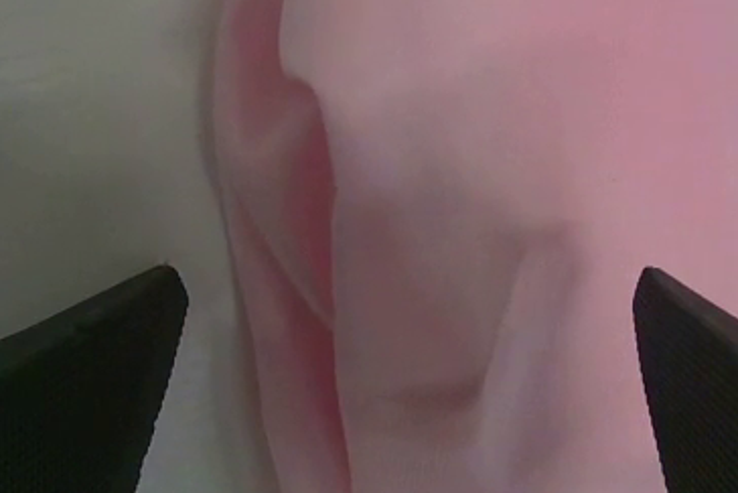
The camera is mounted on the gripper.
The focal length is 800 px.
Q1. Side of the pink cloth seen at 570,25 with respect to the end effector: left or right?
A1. Right

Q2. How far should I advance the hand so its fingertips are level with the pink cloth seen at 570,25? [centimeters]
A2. Approximately 3.2cm

